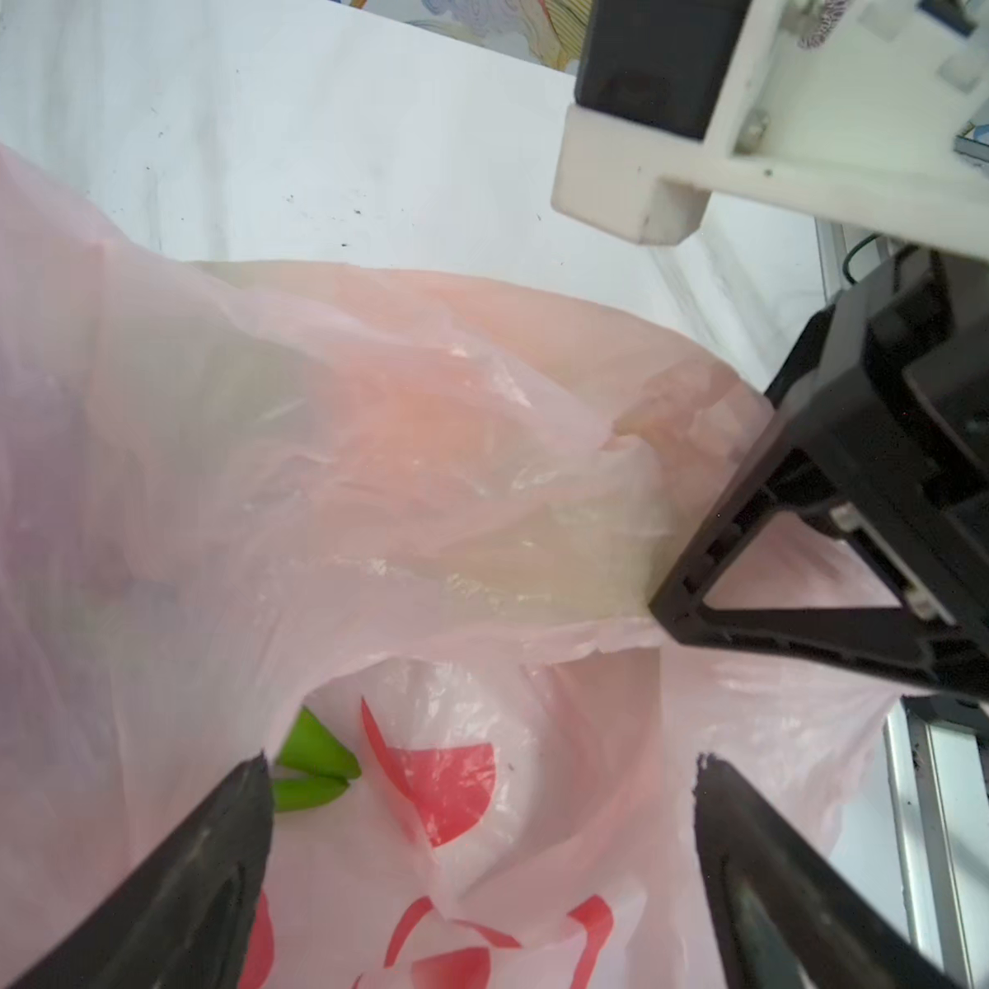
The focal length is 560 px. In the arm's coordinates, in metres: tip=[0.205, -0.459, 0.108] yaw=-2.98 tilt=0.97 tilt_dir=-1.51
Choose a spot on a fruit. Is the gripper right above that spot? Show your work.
Fruit: at (312, 760)
Where the gripper would land: (444, 798)
Error right in the image ≈ -0.040 m
Error up in the image ≈ 0.010 m
Image right, in the arm's axes = (cos(yaw), sin(yaw)) = (cos(-2.98), sin(-2.98)) = (-0.987, -0.161)
Image up, in the arm's axes = (-sin(yaw), cos(yaw)) = (0.161, -0.987)
Move = error right * image right + error up * image up = -0.040 * (-0.987, -0.161) + 0.010 * (0.161, -0.987) = (0.041, -0.003) m
Goal = tip + move = (0.205, -0.459) + (0.041, -0.003) = (0.246, -0.462) m
Length of the move = sqrt(0.041^2 + (-0.003)^2) = 0.041 m
Lined up (within 0.02 m)? 0.041 >= 0.02, so no
